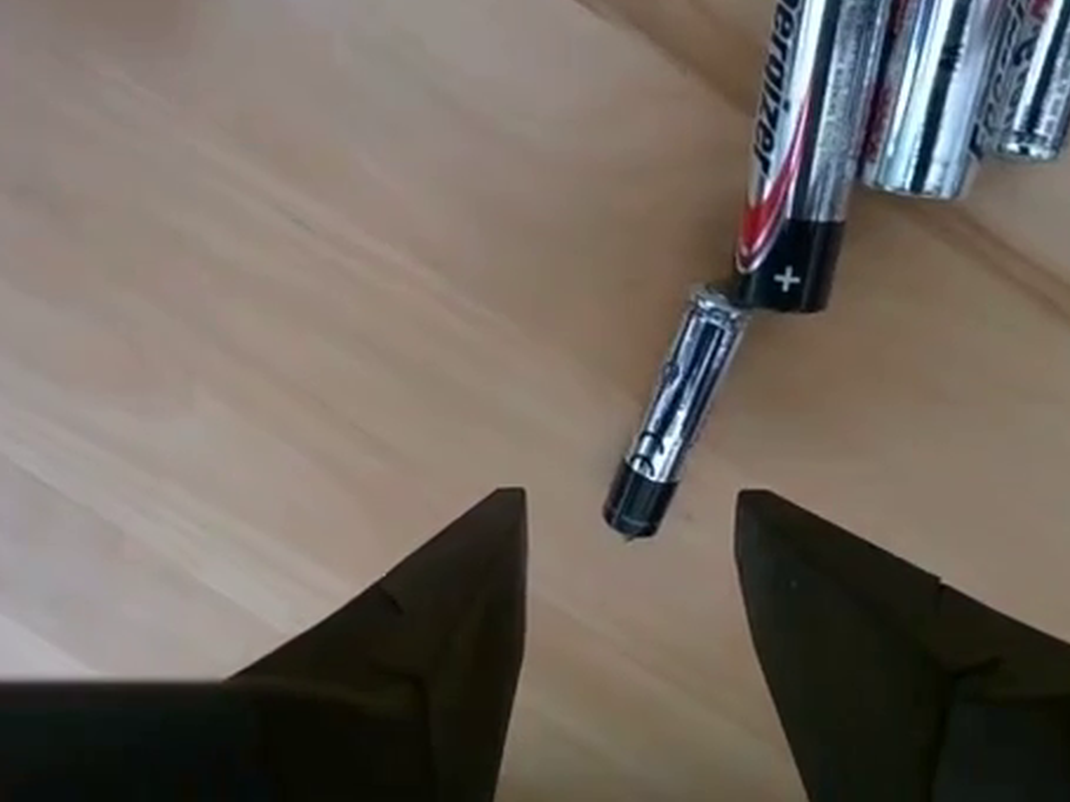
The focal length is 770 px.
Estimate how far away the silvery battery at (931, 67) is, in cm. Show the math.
Actual size ≈ 1.2 cm
Edges: (886, 58), (987, 80)
Size in pixels = √((987 − 886)² + (80 − 58)²) = 103 px
Distance = focal length × actual size ÷ size in pixels = 770 × 1.2 ÷ 103 = 9.0 cm
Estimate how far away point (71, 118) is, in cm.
13.2
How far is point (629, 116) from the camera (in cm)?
11.2
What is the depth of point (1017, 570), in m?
0.124
